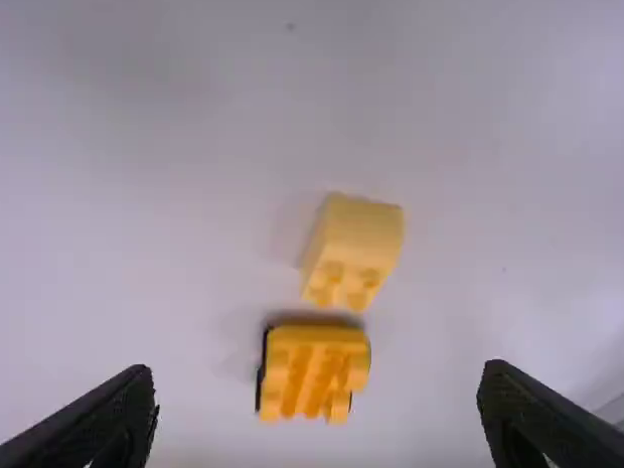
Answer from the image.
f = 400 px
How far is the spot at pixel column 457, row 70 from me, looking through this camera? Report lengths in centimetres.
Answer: 12.5 cm.
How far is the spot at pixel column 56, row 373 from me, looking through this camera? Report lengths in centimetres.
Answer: 24.5 cm.
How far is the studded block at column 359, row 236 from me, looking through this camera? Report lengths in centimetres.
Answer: 15.5 cm.
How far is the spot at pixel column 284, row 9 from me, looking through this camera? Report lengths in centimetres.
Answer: 11.0 cm.
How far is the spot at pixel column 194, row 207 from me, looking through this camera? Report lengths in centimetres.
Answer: 15.8 cm.
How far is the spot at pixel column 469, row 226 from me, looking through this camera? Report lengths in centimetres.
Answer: 17.4 cm.
